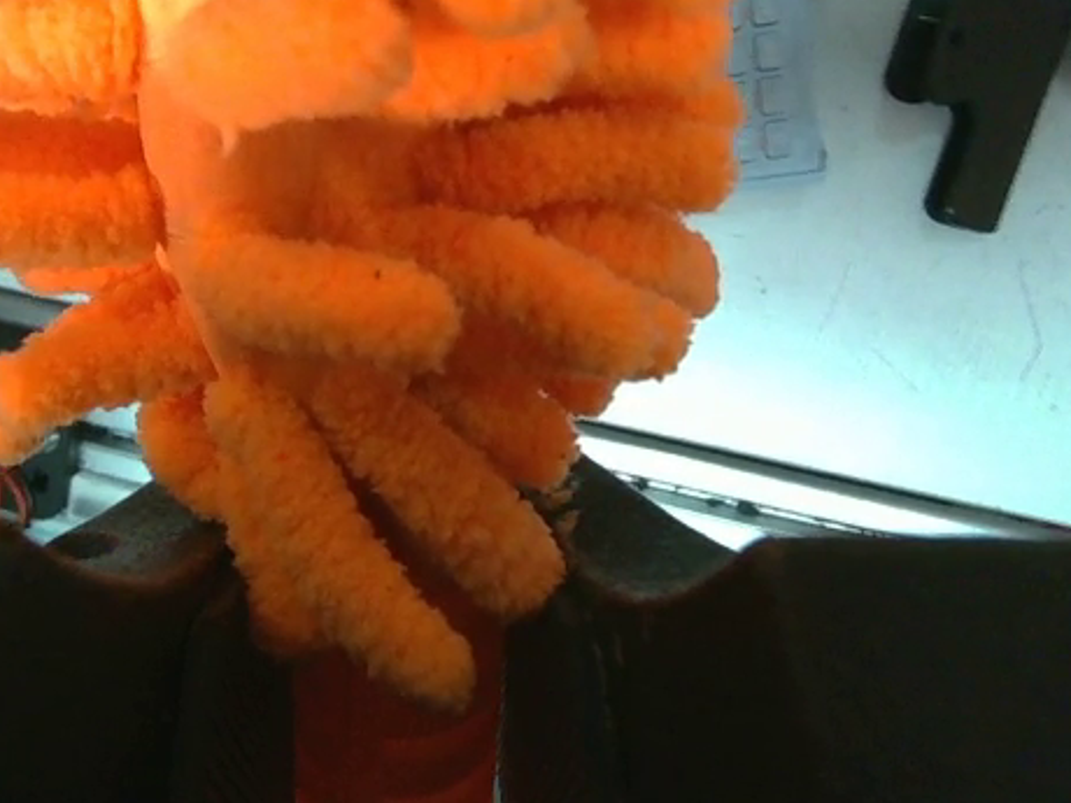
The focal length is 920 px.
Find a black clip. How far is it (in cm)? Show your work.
Position in the image: (979, 47)
Edges: (908, 8), (1057, 66)
Apparent size = sqrt((1057 - 908)**2 + (66 - 8)**2) = 160 px
Actual size ~ 4.4 cm
Depth = focal length * actual size / apparent size = 920 * 4.4 / 160 = 25.3 cm
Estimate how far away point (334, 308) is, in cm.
6.7
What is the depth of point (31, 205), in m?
0.07
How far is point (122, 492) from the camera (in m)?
0.35
